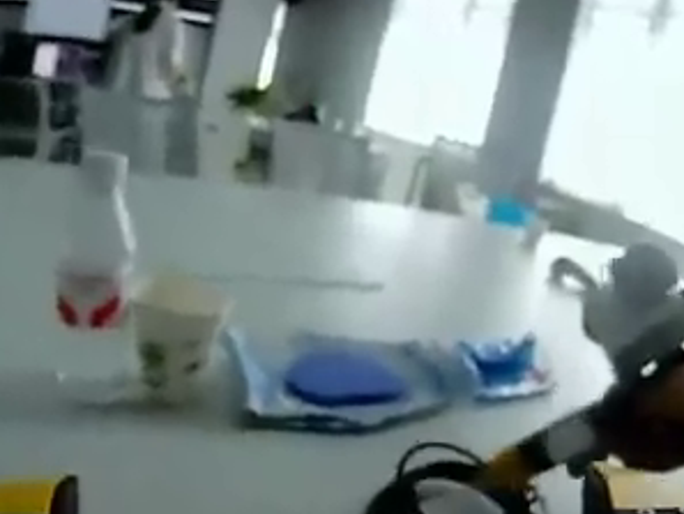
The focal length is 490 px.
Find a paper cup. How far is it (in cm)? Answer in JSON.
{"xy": [183, 298], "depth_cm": 35.9}
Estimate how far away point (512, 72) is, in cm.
302.9
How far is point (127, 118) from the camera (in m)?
1.548
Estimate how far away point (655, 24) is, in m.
2.055
